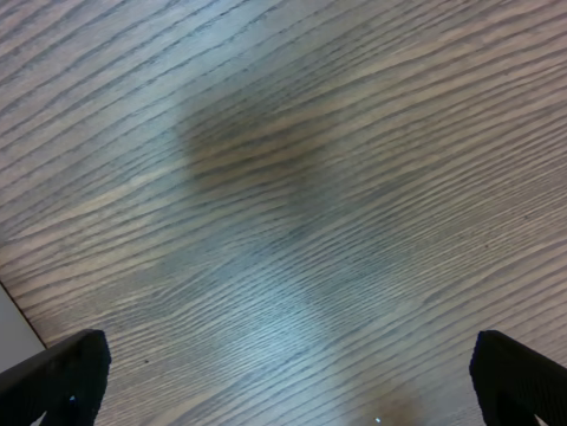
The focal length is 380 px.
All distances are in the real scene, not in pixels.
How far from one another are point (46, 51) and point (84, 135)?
4.7cm

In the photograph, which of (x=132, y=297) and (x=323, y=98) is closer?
(x=323, y=98)

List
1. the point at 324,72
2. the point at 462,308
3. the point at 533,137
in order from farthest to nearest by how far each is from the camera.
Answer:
the point at 462,308, the point at 533,137, the point at 324,72

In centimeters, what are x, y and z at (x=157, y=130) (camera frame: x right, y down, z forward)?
(-7.3, -4.8, 22.3)

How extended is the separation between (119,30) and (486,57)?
21.1cm

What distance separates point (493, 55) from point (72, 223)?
0.28 m

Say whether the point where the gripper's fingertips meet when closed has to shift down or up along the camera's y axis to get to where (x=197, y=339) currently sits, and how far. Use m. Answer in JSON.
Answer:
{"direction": "down", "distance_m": 0.054}

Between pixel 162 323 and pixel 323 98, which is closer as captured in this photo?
pixel 323 98

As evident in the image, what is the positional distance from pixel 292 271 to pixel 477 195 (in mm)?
135

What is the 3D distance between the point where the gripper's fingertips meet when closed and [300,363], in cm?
20.7

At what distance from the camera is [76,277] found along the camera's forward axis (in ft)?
0.81

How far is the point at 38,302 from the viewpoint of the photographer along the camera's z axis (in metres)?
0.25

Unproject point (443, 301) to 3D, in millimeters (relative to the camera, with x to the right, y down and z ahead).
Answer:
(118, 65, 281)

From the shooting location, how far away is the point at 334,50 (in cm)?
21.9

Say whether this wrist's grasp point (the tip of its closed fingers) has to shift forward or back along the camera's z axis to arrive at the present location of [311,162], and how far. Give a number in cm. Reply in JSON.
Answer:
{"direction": "forward", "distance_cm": 14.3}

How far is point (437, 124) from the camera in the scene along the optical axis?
23.9cm

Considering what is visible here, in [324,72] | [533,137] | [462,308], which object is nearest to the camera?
[324,72]

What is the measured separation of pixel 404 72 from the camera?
0.23m

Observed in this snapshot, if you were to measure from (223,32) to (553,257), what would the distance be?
0.28m

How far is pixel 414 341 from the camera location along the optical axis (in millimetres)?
290

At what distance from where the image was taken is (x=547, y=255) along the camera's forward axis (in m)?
0.28

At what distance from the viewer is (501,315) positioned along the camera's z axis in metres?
0.29

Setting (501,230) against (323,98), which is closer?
(323,98)

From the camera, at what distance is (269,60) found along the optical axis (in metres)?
0.22

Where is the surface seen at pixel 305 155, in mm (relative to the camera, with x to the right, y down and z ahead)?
(13, -35, 236)

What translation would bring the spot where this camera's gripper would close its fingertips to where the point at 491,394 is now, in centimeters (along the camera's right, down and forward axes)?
(4.7, 0.6, -1.0)

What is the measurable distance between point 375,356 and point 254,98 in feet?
0.68
